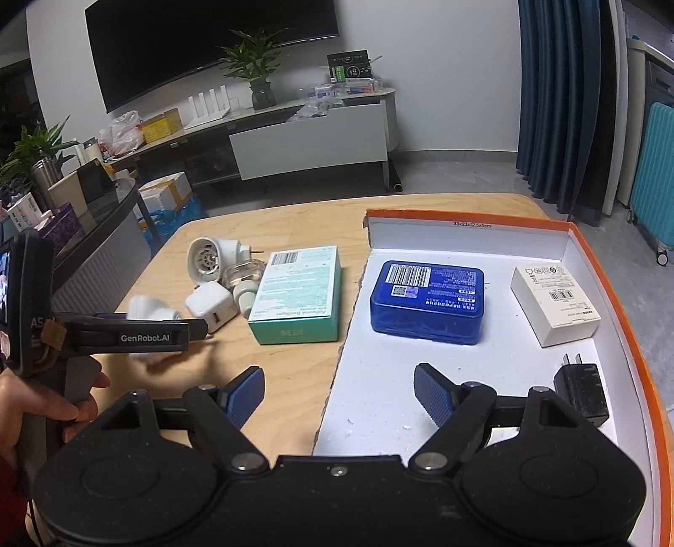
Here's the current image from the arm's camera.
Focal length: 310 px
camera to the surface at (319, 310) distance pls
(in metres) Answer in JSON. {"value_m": 0.238}
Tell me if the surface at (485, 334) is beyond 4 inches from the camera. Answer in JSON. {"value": true}
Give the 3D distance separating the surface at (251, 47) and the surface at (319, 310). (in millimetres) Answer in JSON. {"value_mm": 1315}
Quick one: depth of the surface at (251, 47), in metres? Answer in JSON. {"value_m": 0.965}
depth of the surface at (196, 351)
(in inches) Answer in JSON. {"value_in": 10.4}
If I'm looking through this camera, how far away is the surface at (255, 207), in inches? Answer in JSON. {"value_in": 53.9}
